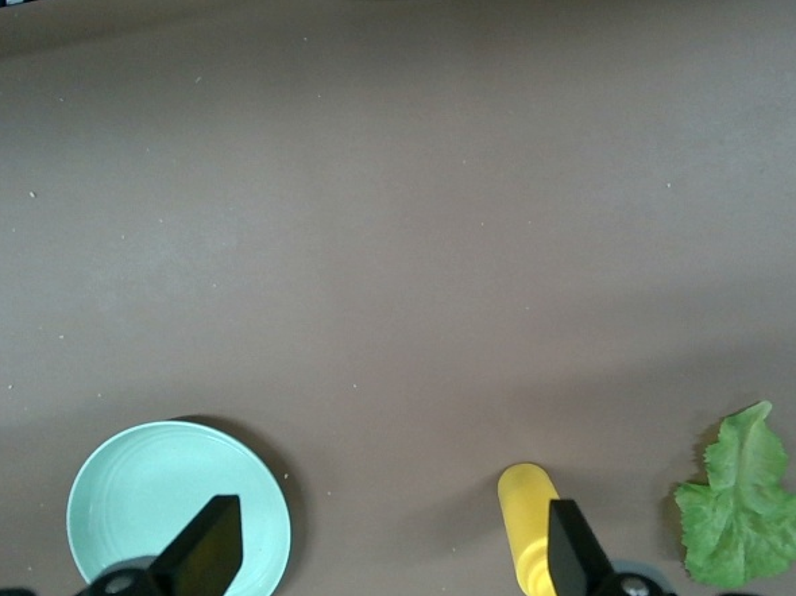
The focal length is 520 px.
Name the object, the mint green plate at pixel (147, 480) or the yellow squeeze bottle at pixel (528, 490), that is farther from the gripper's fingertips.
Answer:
the mint green plate
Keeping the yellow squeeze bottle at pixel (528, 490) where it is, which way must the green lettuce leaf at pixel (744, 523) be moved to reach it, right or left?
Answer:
left
